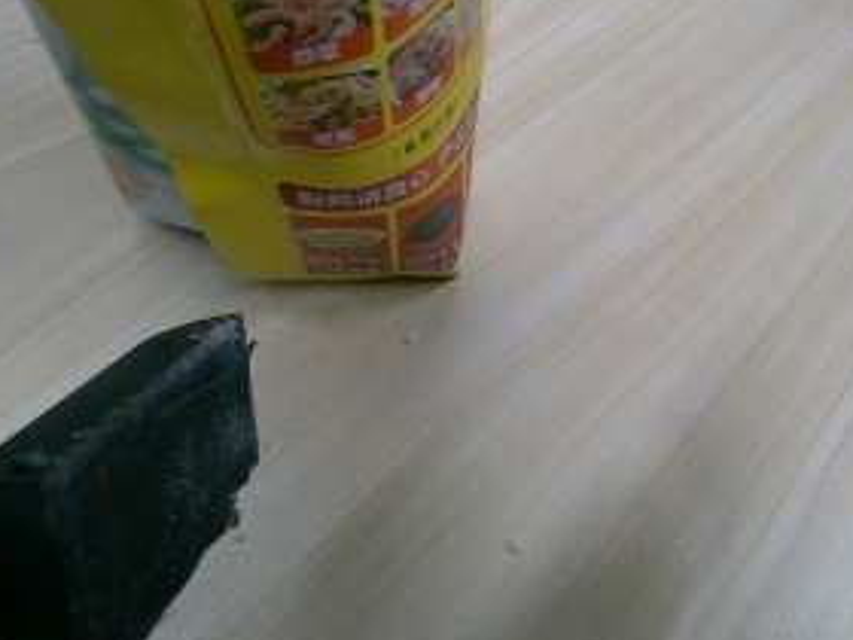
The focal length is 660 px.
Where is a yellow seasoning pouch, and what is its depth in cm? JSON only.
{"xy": [266, 53], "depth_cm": 7.7}
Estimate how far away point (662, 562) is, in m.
0.125
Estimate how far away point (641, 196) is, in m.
0.172
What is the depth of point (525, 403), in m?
0.139
